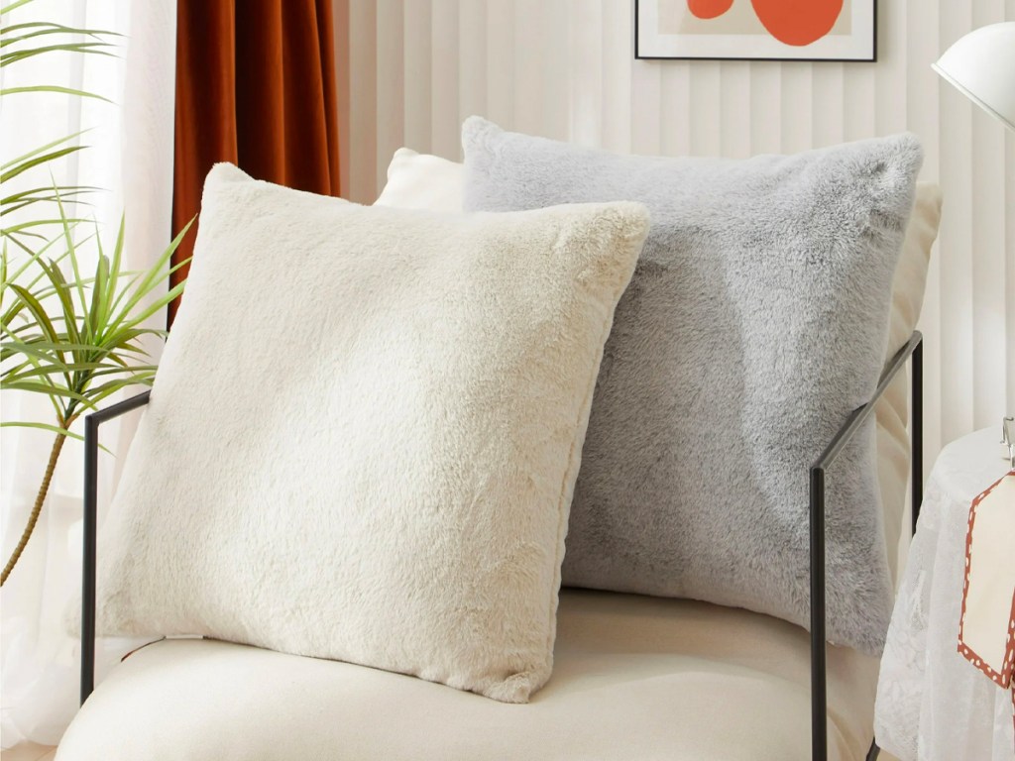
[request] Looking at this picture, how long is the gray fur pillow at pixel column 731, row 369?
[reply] 1.4 feet
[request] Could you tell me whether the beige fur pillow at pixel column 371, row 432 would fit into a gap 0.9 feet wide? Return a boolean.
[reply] false
